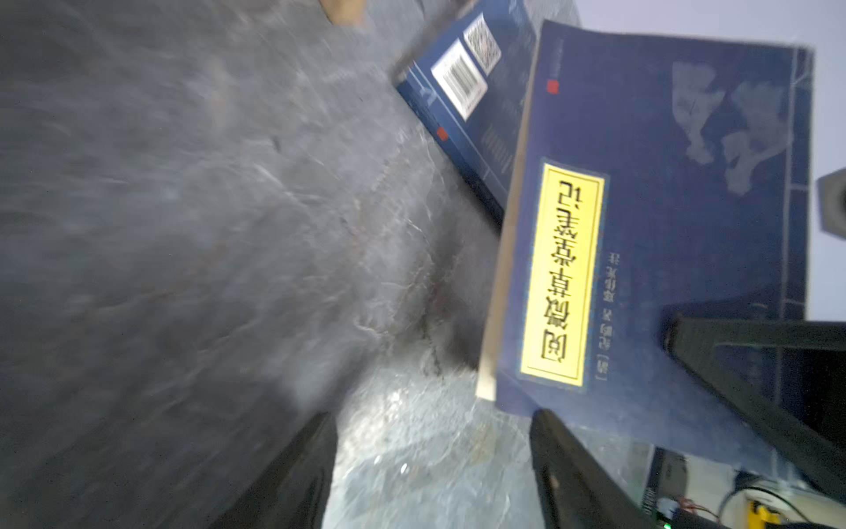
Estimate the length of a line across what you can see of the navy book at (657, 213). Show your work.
Actual size ~ 18.5 cm
Endpoints: (634, 438), (675, 38)
Apparent size = sqrt((675 - 634)**2 + (438 - 38)**2) = 402 px
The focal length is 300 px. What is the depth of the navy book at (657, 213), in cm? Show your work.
Distance from the camera = focal length * actual size / apparent size = 300 * 18.5 / 402 = 13.8 cm
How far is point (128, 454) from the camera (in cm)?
8.1
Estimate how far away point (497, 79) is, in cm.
19.3
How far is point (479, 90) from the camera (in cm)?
18.2
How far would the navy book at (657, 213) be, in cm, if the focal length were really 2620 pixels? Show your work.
Distance from the camera = focal length * actual size / apparent size = 2620 * 18.5 / 402 = 120.6 cm
